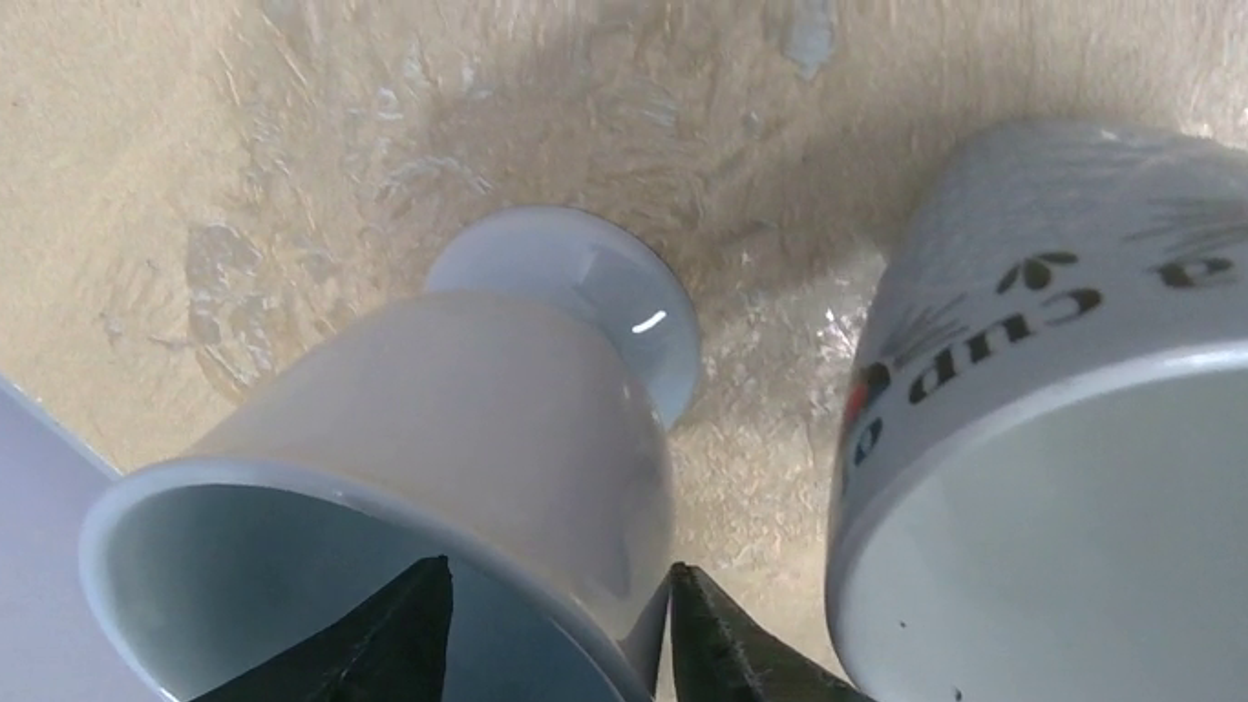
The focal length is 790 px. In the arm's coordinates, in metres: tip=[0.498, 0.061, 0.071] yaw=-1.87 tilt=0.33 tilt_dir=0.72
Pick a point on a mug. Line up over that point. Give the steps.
Mug: at (452, 437)
Going straight down, the gripper lands at: (632, 412)
Offset right in the picture ≈ -0.004 m
Offset up in the picture ≈ 0.052 m, ignoring height (the point only appears below the landing spot because of the viewpoint)
Picture right, in the arm's axes = (cos(yaw), sin(yaw)) = (cos(-1.87), sin(-1.87)) = (-0.295, -0.956)
Picture up, in the arm's axes = (-sin(yaw), cos(yaw)) = (0.956, -0.295)
Move = offset right * picture right + offset up * picture up = -0.004 * (-0.295, -0.956) + 0.052 * (0.956, -0.295) = (0.051, -0.012) m
New position = tip + move = (0.498, 0.061) + (0.051, -0.012) = (0.549, 0.049) m
Distance to move = sqrt(0.051^2 + (-0.012)^2) = 0.052 m
Lined up already (within 0.02 m)? 0.052 >= 0.02, so no
